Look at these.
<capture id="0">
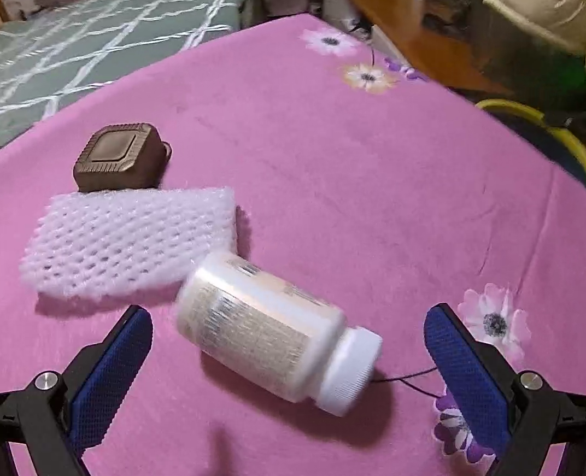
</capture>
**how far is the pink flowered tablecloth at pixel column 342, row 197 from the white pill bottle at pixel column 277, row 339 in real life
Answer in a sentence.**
Going straight from the white pill bottle at pixel column 277, row 339 to the pink flowered tablecloth at pixel column 342, row 197 covers 0.128 m.

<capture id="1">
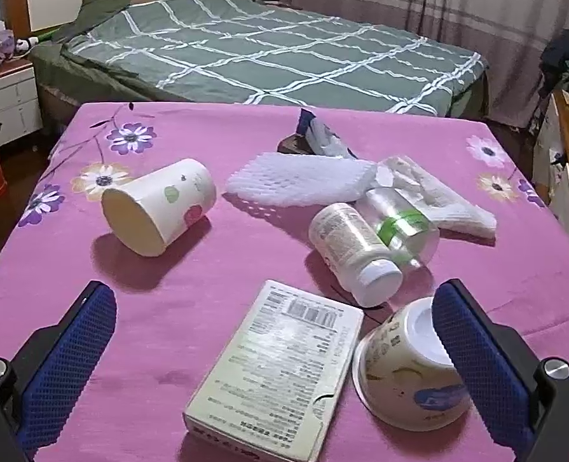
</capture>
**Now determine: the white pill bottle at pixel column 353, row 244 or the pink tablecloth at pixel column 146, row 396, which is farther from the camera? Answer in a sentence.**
Ranking the white pill bottle at pixel column 353, row 244 and the pink tablecloth at pixel column 146, row 396 by depth, the farther comes out as the white pill bottle.

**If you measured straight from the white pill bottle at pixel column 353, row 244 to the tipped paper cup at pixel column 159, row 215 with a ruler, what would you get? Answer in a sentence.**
The tipped paper cup at pixel column 159, row 215 lies at a distance from the white pill bottle at pixel column 353, row 244 of about 0.155 m.

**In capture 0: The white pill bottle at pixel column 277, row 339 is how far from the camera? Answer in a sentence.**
The white pill bottle at pixel column 277, row 339 is at a depth of 0.129 m.

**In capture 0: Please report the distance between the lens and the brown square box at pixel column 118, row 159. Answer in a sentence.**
The z-distance from the camera to the brown square box at pixel column 118, row 159 is 0.216 m.

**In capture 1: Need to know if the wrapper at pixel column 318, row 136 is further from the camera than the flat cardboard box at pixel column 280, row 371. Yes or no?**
Yes

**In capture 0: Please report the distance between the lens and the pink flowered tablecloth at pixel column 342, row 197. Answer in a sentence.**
Seen from the camera, the pink flowered tablecloth at pixel column 342, row 197 lies at a depth of 0.230 m.

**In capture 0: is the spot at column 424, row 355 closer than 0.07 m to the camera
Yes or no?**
No

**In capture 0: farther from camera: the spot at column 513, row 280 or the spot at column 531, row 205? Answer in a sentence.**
Between the spot at column 513, row 280 and the spot at column 531, row 205, the one lying at greater depth is the spot at column 531, row 205.

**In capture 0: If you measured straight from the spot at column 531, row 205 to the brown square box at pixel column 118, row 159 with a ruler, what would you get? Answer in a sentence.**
The Euclidean distance from the spot at column 531, row 205 to the brown square box at pixel column 118, row 159 measures 0.329 m.

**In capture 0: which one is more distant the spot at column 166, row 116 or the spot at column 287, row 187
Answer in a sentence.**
Between the spot at column 166, row 116 and the spot at column 287, row 187, the more distant from the lens is the spot at column 166, row 116.

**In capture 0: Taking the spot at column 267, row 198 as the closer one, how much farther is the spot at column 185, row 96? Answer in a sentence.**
Behind the spot at column 267, row 198, at a greater camera distance, sits the spot at column 185, row 96, by 0.068 m.

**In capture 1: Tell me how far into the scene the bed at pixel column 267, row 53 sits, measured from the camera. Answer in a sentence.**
Along the camera's viewing axis, the bed at pixel column 267, row 53 is 1.549 m out.

